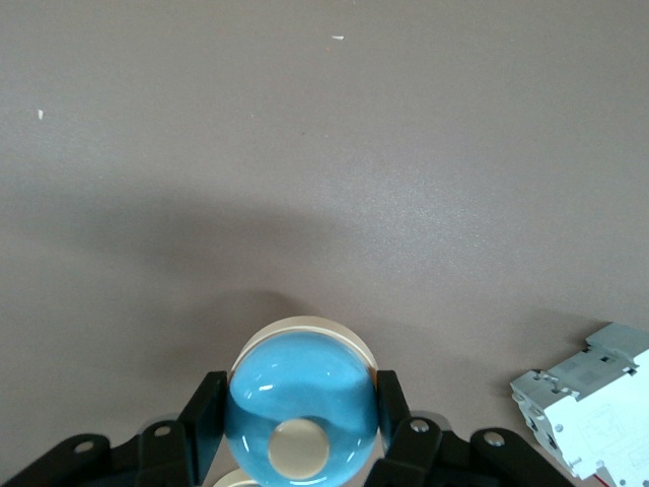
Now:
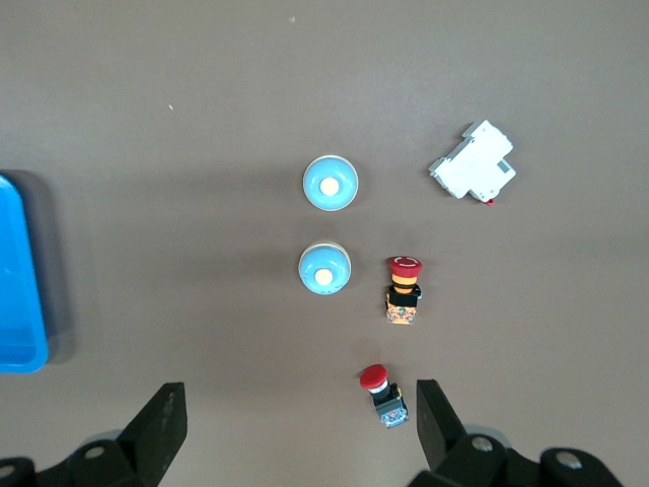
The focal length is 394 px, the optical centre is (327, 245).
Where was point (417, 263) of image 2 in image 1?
out of view
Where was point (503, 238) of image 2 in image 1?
out of view
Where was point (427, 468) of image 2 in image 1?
on the gripper
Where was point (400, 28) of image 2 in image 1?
[526, 114]
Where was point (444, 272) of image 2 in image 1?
out of view
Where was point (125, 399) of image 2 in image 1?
out of view
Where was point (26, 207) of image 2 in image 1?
out of view
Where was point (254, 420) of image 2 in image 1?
out of view
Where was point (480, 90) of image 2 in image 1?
[639, 268]
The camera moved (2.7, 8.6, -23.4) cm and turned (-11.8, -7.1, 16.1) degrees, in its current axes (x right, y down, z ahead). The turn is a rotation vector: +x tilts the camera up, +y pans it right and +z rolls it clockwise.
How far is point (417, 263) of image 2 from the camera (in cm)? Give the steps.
Same point in image 1: out of view, so can't triangulate
Depth by eye ≈ 46.1 cm
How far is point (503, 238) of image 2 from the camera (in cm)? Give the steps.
Same point in image 1: out of view, so can't triangulate
Depth by eye ≈ 46.7 cm
